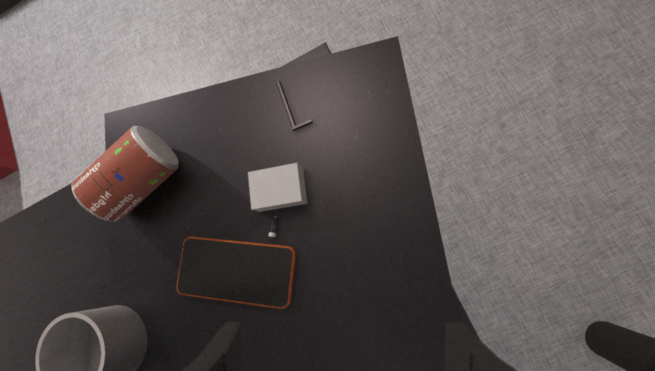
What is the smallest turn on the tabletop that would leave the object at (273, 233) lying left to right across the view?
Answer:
82 deg
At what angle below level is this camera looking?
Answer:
74 deg
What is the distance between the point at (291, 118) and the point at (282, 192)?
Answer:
0.102 m
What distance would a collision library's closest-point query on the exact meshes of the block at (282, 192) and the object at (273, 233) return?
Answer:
0.009 m
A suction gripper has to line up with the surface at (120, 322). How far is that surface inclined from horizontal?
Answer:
90 deg
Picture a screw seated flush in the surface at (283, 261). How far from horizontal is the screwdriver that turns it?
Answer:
90 deg
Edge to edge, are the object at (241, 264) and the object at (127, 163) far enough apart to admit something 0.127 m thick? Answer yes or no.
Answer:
No
